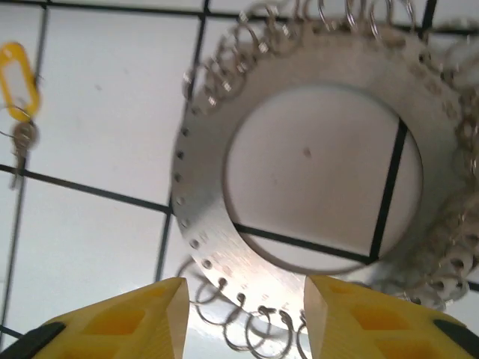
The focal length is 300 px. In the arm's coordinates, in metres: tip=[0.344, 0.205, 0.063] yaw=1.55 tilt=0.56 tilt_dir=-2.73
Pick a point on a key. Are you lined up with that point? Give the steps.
Key: at (25, 132)
Where the gripper would land: (271, 258)
Error right in the picture ~ -0.144 m
Error up in the picture ~ 0.069 m
Picture right, in the arm's axes = (cos(yaw), sin(yaw)) = (cos(1.55), sin(1.55)) = (0.021, 1.000)
Picture up, in the arm's axes = (-sin(yaw), cos(yaw)) = (-1.000, 0.021)
Move = error right * picture right + error up * picture up = -0.144 * (0.021, 1.000) + 0.069 * (-1.000, 0.021) = (-0.072, -0.143) m
Goal = tip + move = (0.344, 0.205) + (-0.072, -0.143) = (0.272, 0.062) m
Distance to move = sqrt((-0.072)**2 + (-0.143)**2) = 0.160 m
Lined up (within 0.02 m)? 0.160 >= 0.02, so no
